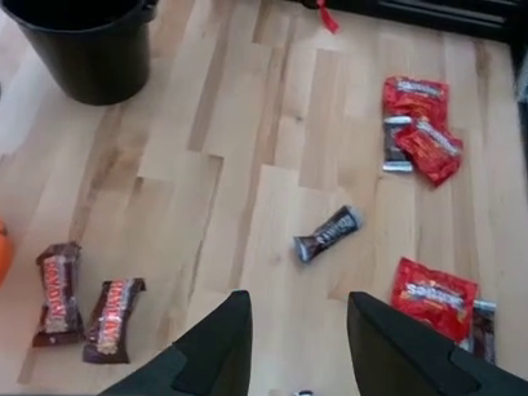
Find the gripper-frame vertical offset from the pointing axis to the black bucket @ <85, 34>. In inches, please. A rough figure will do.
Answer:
The gripper should go 4 inches up.
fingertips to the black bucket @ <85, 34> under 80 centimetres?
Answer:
Yes.
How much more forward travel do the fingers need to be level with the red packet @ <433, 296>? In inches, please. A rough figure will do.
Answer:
Estimated 11 inches.
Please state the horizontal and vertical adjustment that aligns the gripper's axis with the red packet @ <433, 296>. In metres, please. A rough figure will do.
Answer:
Move 0.16 metres right and 0.14 metres down.
